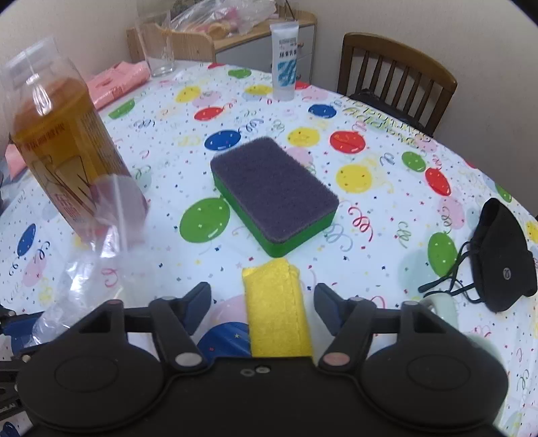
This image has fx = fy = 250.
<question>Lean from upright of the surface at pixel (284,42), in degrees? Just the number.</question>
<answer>5</answer>
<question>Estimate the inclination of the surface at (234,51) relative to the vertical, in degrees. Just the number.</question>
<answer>2</answer>
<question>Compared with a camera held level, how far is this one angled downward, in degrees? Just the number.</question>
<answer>55</answer>
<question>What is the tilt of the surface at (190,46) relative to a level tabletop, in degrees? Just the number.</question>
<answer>86</answer>
